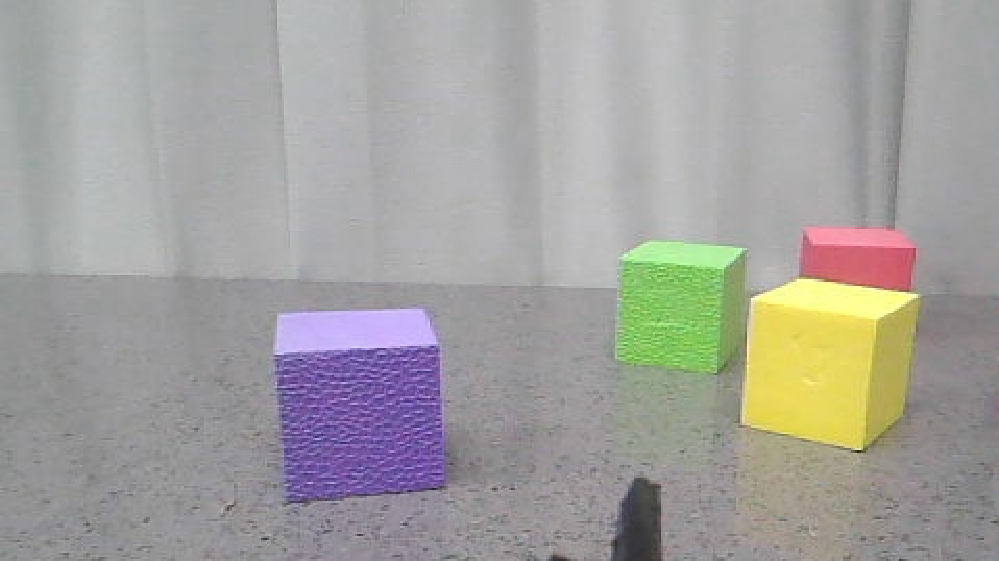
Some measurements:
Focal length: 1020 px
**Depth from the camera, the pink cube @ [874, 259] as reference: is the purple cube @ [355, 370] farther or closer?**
closer

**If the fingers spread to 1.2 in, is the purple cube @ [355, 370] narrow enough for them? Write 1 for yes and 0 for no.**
0

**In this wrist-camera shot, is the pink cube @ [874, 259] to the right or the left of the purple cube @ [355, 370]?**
right

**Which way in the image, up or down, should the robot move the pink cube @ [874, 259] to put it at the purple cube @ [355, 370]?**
down

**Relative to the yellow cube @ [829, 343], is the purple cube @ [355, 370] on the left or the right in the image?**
left

